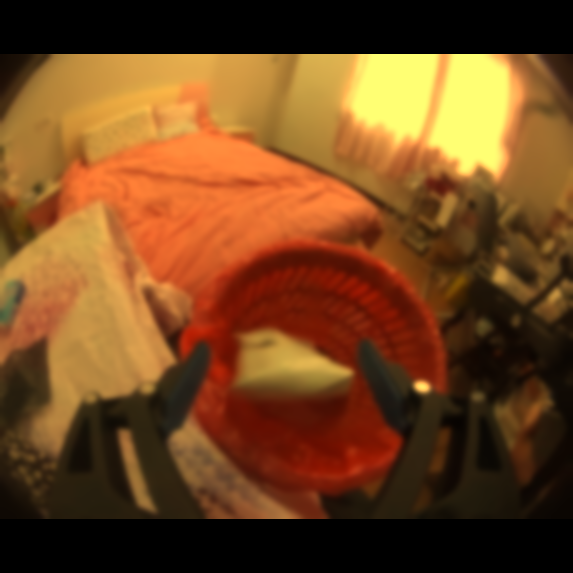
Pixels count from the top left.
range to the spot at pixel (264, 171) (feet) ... 3
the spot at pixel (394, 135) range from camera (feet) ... 5
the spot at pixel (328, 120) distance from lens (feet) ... 6
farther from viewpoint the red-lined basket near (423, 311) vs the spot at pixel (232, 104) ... spot at pixel (232, 104)
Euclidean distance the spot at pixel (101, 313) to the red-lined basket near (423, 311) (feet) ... 1
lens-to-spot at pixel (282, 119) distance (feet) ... 7
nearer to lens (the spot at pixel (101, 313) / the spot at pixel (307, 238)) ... spot at pixel (101, 313)
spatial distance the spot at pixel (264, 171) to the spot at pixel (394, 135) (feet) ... 5
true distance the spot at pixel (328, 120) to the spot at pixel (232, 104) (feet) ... 4
